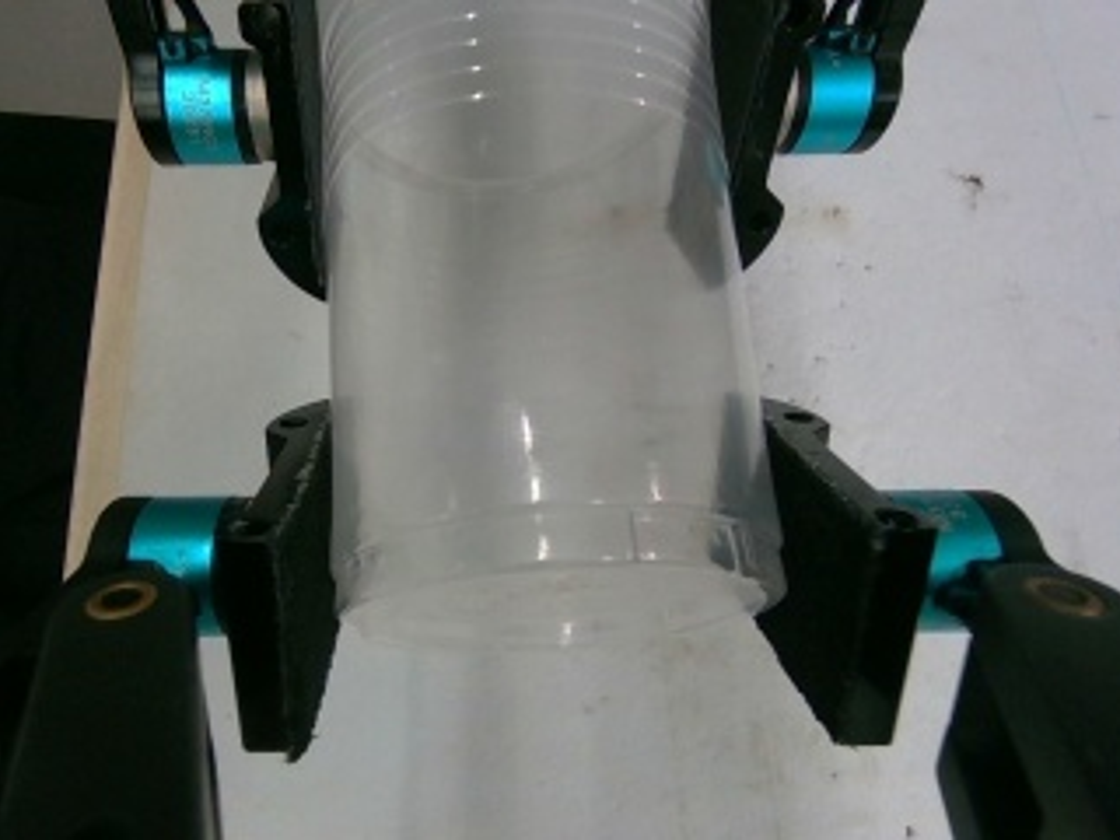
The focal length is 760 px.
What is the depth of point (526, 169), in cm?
7.7
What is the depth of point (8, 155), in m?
0.465
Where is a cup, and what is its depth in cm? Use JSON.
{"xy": [540, 383], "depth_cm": 7.3}
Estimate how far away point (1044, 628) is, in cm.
6.1
